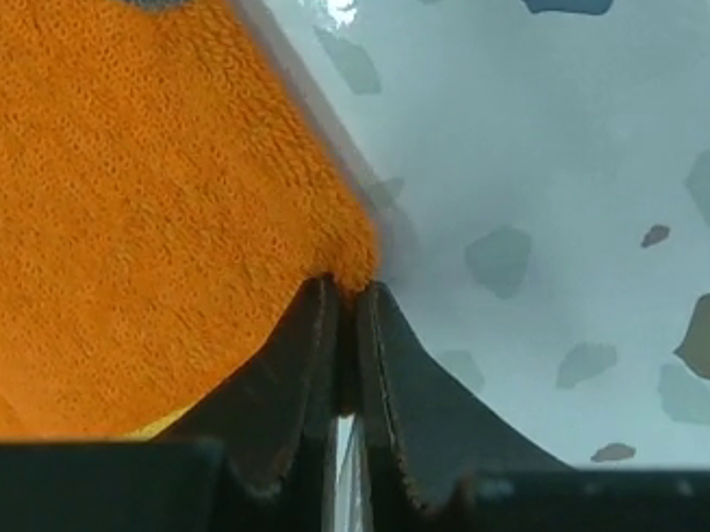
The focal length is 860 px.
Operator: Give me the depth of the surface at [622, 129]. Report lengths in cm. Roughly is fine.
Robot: 12 cm
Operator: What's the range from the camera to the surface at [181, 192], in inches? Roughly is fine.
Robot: 5 in
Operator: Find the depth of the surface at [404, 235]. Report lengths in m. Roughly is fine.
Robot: 0.14 m
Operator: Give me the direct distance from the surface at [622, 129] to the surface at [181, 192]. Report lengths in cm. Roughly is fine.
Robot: 7 cm
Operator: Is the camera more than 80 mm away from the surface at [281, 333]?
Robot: yep
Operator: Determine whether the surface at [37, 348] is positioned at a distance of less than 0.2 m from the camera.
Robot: yep
